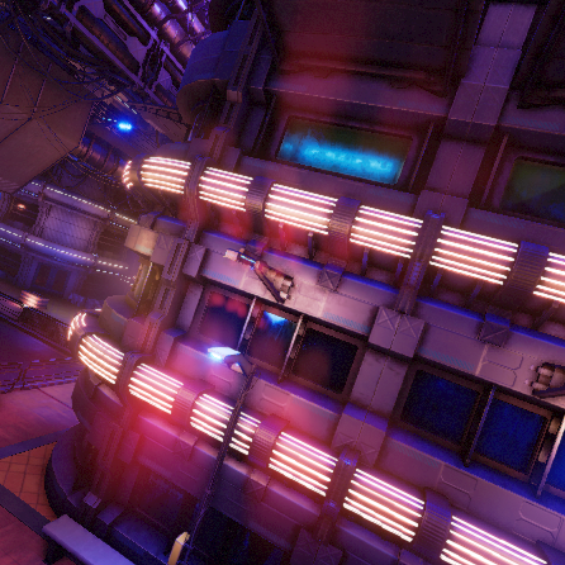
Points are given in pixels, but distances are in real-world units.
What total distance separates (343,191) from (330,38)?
3132 mm

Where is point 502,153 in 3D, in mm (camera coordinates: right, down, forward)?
(4358, -2581, 8550)

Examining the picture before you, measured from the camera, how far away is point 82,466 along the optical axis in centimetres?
1001

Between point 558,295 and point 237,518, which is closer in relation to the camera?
point 558,295

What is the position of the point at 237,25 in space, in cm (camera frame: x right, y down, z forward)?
(-114, -621, 977)

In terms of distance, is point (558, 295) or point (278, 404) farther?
point (278, 404)

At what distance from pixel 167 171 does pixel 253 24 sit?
405 cm

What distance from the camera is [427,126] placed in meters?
8.88

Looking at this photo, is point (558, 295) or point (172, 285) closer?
point (558, 295)

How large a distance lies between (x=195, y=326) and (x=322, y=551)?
5.49 meters

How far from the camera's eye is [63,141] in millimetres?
19217

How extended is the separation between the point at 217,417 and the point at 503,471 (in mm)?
5518

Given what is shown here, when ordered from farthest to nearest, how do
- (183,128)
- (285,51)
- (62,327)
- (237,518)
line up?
(62,327) > (183,128) > (285,51) > (237,518)

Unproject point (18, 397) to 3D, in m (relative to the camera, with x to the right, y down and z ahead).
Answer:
(-10.36, 4.48, 15.00)

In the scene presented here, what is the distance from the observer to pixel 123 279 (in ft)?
133

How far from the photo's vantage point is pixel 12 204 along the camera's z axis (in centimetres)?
3547

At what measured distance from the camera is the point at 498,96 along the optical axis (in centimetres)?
812

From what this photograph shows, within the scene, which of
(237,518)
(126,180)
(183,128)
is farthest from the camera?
(183,128)

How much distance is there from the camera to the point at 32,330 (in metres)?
23.5

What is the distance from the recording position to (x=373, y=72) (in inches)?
342

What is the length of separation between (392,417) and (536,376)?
8.82 ft

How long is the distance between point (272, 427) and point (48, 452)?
8879 millimetres

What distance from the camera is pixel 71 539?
8430mm
